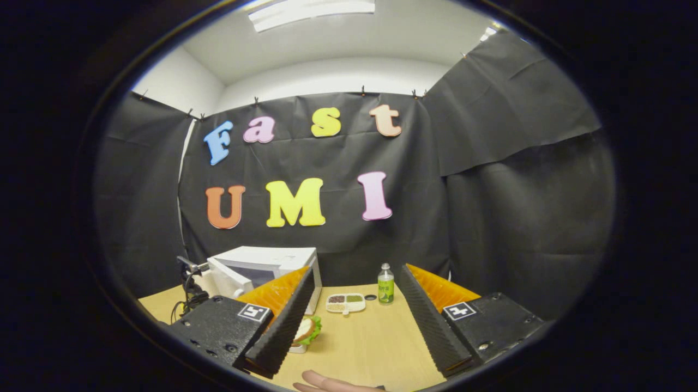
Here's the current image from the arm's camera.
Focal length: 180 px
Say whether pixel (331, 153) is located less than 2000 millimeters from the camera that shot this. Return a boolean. true
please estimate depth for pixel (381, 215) 919 millimeters
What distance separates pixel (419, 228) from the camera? 896 millimeters
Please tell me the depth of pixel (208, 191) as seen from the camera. 877 millimeters
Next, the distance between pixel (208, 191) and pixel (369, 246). 1118 millimeters
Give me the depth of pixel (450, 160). 824 millimeters
